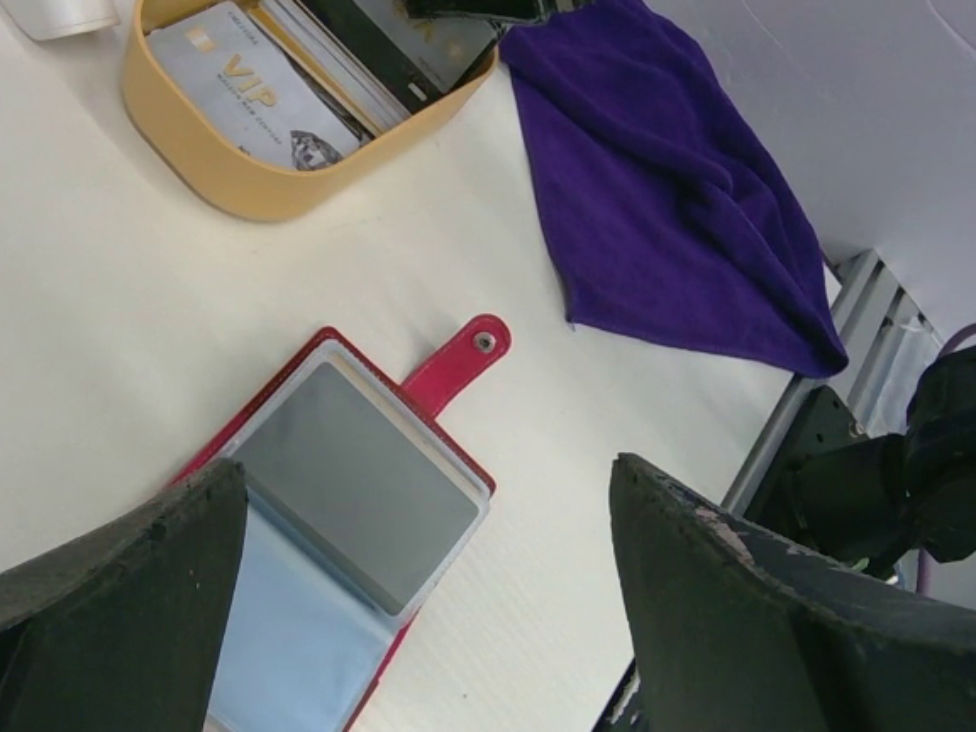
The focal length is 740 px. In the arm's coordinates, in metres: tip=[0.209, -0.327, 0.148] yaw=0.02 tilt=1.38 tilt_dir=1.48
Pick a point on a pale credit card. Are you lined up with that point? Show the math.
Pale credit card: pixel (216, 53)
Spot straight below the gripper: (237, 591)
Error right in the image ~ -0.044 m
Error up in the image ~ 0.204 m
Image right, in the arm's axes = (cos(yaw), sin(yaw)) = (cos(0.02), sin(0.02)) = (1.000, 0.020)
Image up, in the arm's axes = (-sin(yaw), cos(yaw)) = (-0.020, 1.000)
Move = error right * image right + error up * image up = -0.044 * (1.000, 0.020) + 0.204 * (-0.020, 1.000) = (-0.048, 0.203) m
Goal = tip + move = (0.209, -0.327) + (-0.048, 0.203) = (0.161, -0.124) m
Distance to move = sqrt((-0.048)**2 + 0.203**2) = 0.209 m
Lined up (within 0.02 m)? 0.209 >= 0.02, so no
